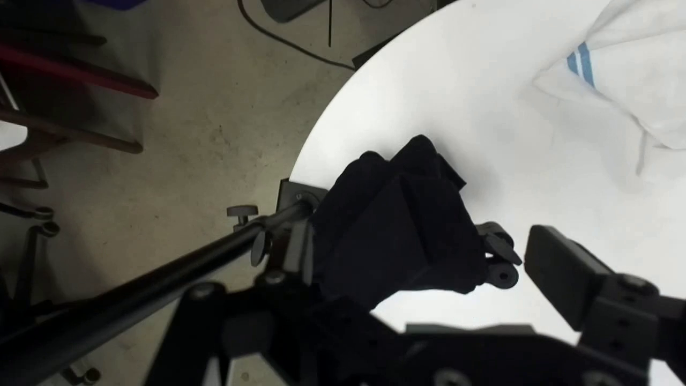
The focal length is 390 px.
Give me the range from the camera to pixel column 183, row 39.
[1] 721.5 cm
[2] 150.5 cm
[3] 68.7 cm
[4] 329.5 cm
[2]
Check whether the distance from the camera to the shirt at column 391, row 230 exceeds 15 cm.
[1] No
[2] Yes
[2]
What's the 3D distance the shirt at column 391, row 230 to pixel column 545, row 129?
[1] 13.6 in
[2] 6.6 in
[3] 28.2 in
[1]
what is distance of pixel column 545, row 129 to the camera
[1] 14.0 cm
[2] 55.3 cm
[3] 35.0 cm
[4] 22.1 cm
[2]
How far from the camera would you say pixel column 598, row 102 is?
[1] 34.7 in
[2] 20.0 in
[2]
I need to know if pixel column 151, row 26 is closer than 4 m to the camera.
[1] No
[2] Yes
[2]
